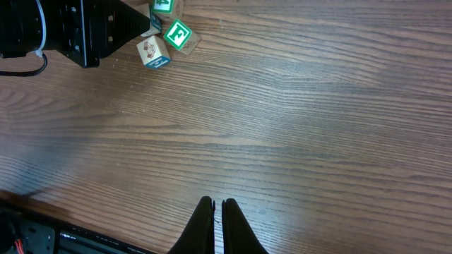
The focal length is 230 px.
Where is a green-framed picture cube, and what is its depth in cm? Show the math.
Location: (181, 37)
Opposite edges: (173, 46), (189, 28)
Size in the image = sqrt((189 - 173)^2 + (46 - 28)^2) = 24 px
Real size ≈ 3.1 cm
Depth = focal length * real size / size in the image = 230 * 3.1 / 24 = 29.7 cm
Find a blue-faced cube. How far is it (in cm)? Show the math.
Location: (154, 53)
Opposite edges: (147, 38), (159, 67)
Size in the image = sqrt((159 - 147)^2 + (67 - 38)^2) = 31 px
Real size ≈ 4.1 cm
Depth = focal length * real size / size in the image = 230 * 4.1 / 31 = 30.4 cm
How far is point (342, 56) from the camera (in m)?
0.28
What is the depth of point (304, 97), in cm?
28.9
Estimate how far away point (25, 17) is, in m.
0.18
